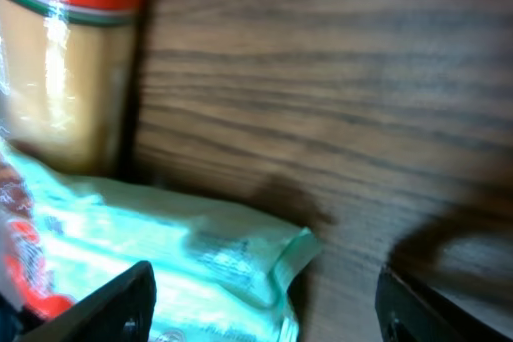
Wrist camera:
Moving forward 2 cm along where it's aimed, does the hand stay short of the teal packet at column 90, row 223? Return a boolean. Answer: True
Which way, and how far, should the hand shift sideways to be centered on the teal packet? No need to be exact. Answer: 7 cm left
